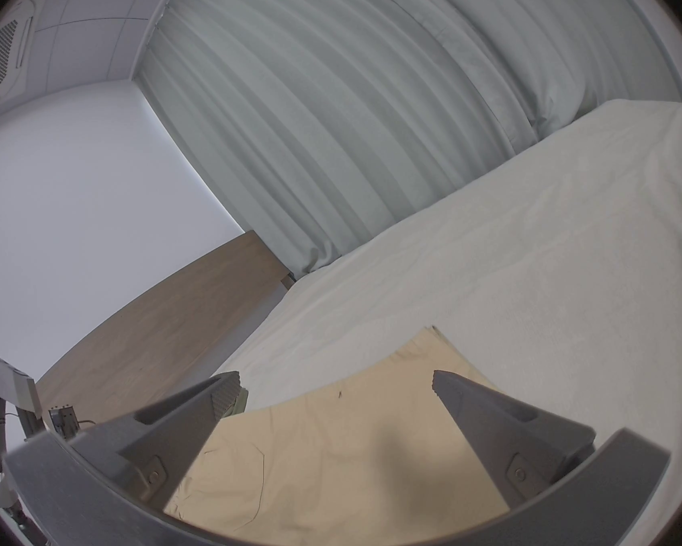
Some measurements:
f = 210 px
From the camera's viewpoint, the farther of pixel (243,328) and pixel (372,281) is pixel (243,328).
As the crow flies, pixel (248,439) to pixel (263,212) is 47 inches.
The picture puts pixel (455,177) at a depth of 30 inches.
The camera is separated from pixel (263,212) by 47 inches.
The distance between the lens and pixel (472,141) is 27 inches.
